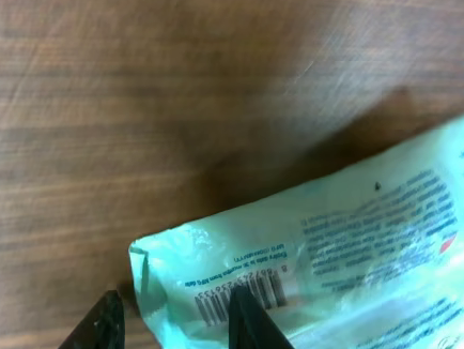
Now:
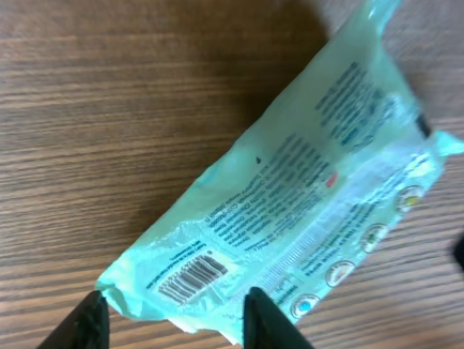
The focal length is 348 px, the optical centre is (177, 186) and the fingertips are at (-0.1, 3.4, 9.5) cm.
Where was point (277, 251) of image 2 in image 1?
[353, 305]
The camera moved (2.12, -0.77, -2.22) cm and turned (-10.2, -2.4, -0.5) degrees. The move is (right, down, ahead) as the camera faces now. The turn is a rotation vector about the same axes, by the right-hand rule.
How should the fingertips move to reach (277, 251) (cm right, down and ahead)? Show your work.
In image 1: (353, 305)
Lens distortion: small
Corrected for the turn = (353, 305) rotated by (10.2, 2.4, 0.5) degrees = (363, 242)
Parallax in x = 363 − 277 = 86 px
Pixels from centre = 363 − 177 = 186 px
Depth = (focal length × move right − pixels from centre × move ahead) / parallax = (348 × 2.12 − 186 × (-2.22)) / 86 = (737.76 − (-412.92)) / 86 = 1150.68 / 86 = 13.4 cm
Right of the camera = (x − centre x) × depth / focal length = (277 − 177) × 13.4 / 348 = 3.9 cm
Down from the camera = (y − centre y) × depth / focal length = (251 − 186) × 13.4 / 348 = 2.5 cm
From the fingertips = (right, down, depth) − fingertips = (3.9, 2.5, 13.4) − (-0.1, 3.4, 9.5) = (4.0, -0.9, 3.9) cm
Between the fingers? no
